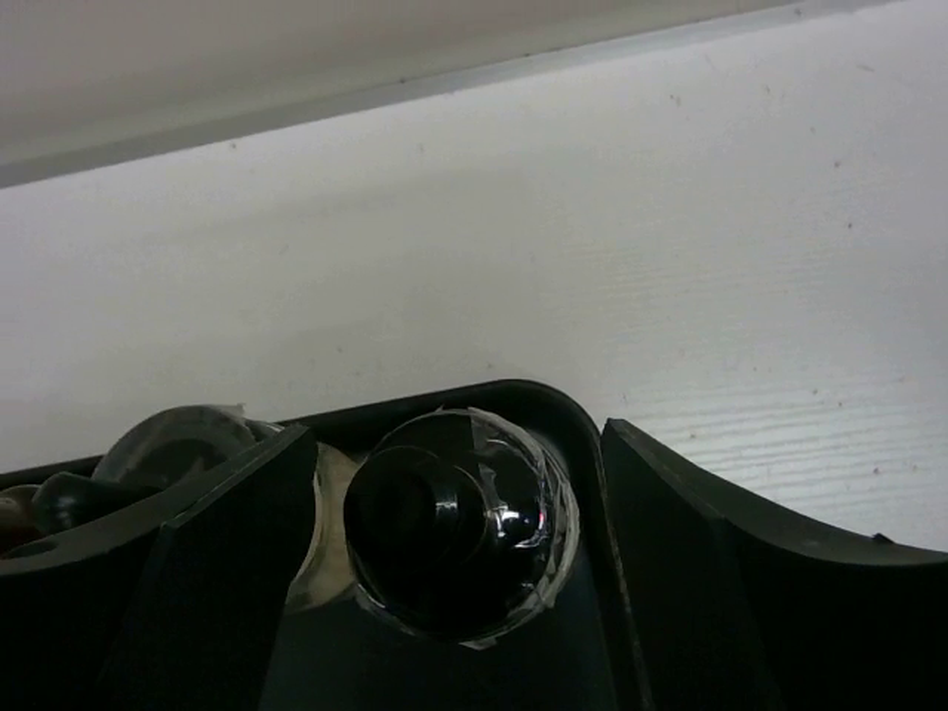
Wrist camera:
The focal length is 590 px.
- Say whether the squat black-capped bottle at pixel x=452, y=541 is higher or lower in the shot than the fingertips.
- lower
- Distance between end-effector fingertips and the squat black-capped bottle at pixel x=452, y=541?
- 3 centimeters
